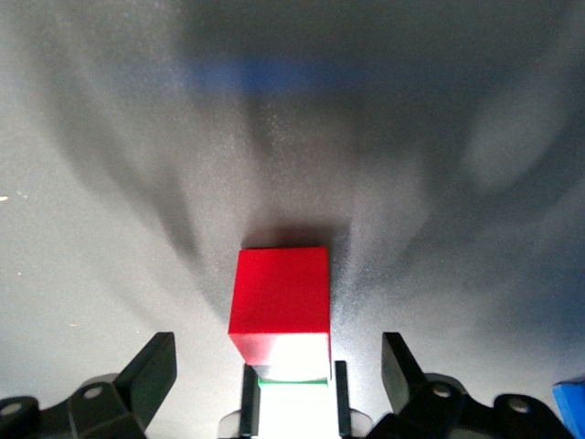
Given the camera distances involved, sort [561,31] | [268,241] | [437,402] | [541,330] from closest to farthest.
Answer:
1. [561,31]
2. [437,402]
3. [268,241]
4. [541,330]

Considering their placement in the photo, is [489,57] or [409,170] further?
[409,170]

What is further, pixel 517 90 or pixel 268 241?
pixel 268 241

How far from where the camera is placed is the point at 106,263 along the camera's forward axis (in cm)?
15.4

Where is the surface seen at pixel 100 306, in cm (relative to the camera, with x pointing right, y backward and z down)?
(-10.4, -18.8, 4.6)

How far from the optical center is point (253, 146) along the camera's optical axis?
0.102m

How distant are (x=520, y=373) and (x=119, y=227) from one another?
0.967ft

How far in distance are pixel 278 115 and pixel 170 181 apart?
4.4cm

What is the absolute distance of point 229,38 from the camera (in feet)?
0.258

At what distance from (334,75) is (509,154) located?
0.058 meters

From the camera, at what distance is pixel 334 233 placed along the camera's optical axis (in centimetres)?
13.3

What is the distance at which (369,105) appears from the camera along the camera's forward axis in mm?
91

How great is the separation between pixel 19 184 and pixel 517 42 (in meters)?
0.149

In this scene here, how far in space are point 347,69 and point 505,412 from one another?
0.321ft

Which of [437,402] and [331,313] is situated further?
[331,313]

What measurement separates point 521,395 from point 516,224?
0.058 meters

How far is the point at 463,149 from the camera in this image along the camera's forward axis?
0.102 m

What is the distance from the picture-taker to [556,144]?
0.099 meters

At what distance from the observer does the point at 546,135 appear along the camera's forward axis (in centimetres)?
9.7

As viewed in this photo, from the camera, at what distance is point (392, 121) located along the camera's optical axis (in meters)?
0.095

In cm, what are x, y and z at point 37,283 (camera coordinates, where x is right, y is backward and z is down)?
(-12.5, -17.0, 3.1)

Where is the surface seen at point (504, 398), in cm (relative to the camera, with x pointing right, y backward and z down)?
(6.0, -10.0, 5.1)

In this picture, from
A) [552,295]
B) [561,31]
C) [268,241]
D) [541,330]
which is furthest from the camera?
[541,330]
